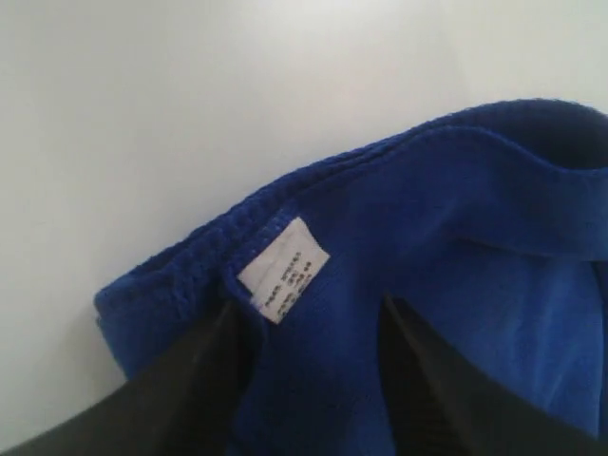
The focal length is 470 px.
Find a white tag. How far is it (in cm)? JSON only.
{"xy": [284, 270], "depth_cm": 13.1}
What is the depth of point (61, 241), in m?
0.130
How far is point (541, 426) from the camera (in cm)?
6.6
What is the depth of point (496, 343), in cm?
16.7
